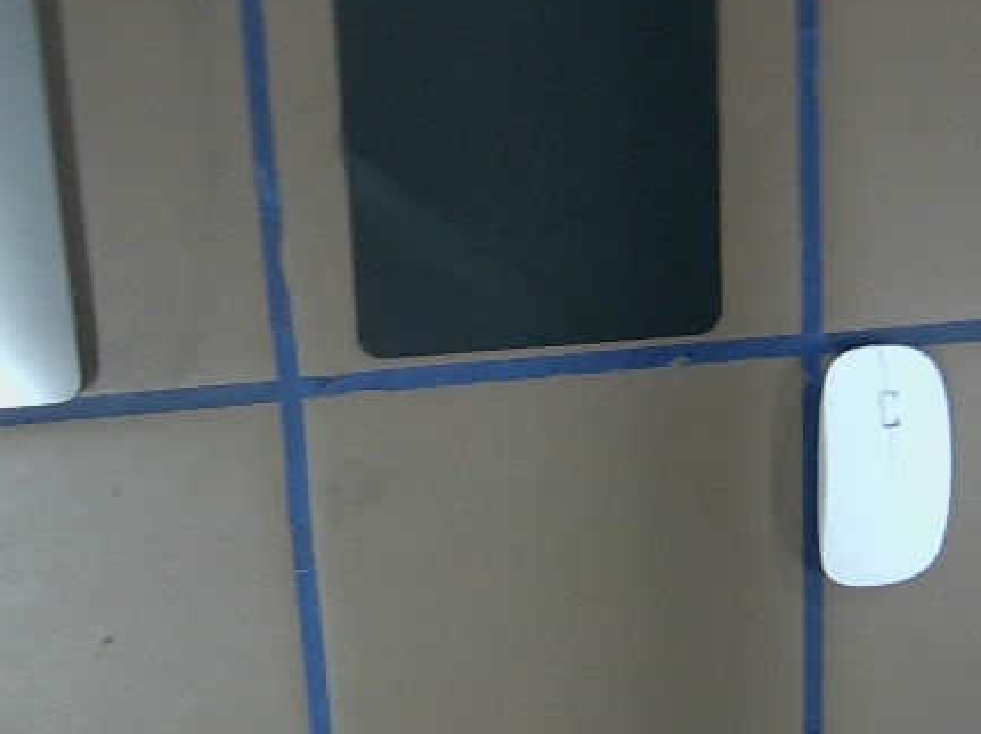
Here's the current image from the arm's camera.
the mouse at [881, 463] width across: 63 millimetres.
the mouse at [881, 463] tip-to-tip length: 114 millimetres.
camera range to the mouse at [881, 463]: 488 millimetres.
